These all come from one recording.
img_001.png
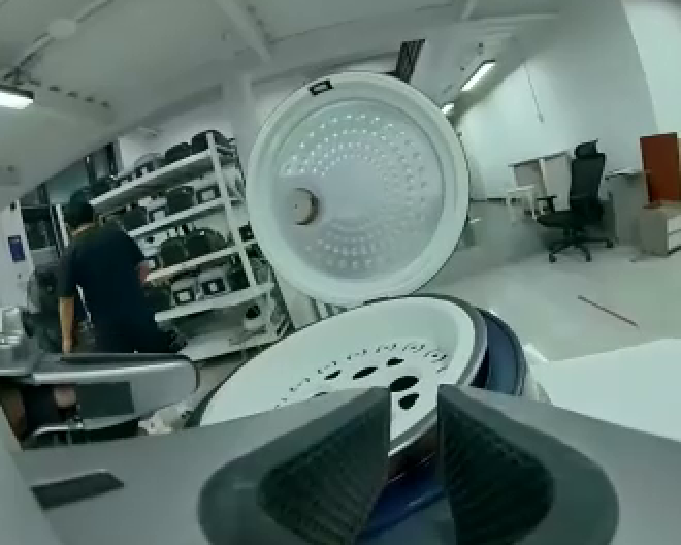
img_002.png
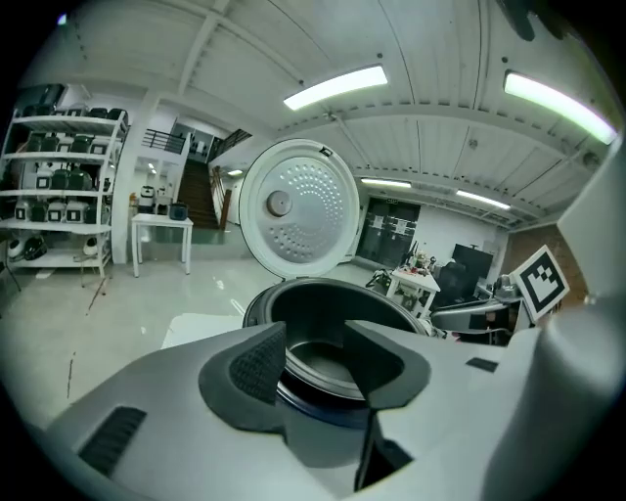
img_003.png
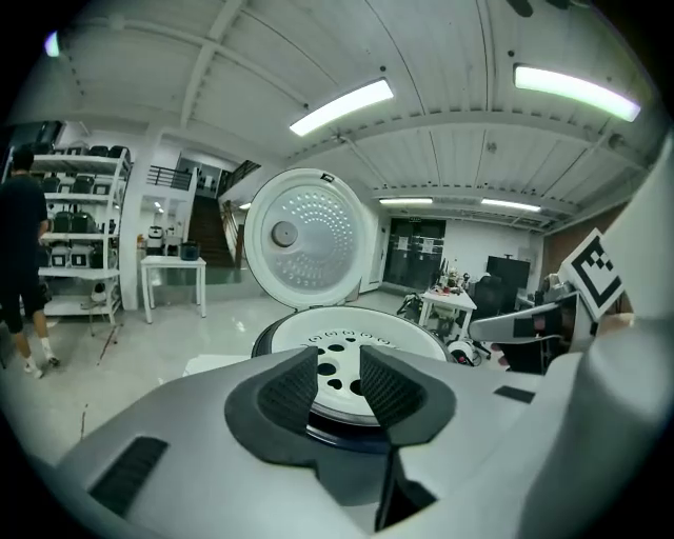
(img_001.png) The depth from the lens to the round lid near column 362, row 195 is 35 cm.
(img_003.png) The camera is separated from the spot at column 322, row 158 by 266 cm.
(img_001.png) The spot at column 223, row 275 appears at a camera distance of 294 cm.
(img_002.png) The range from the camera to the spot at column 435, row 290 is 137 cm.
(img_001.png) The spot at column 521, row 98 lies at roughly 345 cm from the camera.
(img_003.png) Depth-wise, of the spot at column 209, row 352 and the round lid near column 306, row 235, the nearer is the round lid near column 306, row 235.
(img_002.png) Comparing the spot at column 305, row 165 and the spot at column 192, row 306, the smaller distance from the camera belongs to the spot at column 305, row 165.
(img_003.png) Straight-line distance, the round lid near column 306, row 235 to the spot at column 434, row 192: 382 cm.
